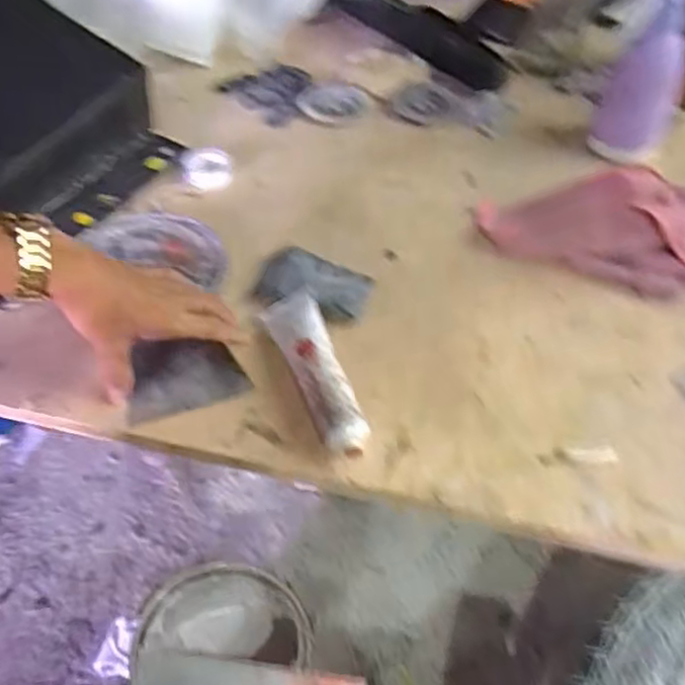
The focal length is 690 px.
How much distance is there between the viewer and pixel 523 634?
862mm

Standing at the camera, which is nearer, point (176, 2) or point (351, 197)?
point (351, 197)

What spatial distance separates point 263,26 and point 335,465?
74.6 centimetres

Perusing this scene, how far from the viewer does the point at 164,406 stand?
558mm

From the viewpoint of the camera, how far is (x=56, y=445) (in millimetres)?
999

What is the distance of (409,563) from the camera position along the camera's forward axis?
2.965 ft

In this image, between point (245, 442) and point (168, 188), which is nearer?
point (245, 442)

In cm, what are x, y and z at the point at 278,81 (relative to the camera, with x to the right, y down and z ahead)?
(-8.6, -34.5, 92.9)

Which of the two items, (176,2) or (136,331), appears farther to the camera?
(176,2)

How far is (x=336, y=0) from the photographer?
1.045m

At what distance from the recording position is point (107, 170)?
0.755m

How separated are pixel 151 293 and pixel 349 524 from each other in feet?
1.704

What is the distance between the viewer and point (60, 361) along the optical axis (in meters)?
0.586

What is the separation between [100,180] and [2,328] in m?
0.217

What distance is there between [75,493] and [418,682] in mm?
524

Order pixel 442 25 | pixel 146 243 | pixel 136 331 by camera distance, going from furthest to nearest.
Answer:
pixel 442 25 → pixel 146 243 → pixel 136 331

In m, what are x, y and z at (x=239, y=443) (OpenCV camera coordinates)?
(-0.082, 0.081, 0.541)

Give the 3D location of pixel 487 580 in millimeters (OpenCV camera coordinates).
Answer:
(188, 312, 892)

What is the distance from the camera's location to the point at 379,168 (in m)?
0.798

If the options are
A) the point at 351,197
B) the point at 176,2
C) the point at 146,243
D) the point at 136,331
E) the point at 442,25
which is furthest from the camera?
the point at 442,25

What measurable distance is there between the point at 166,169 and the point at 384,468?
0.442 metres

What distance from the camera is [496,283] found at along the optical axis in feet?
2.264

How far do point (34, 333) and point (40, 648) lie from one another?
1.380 ft
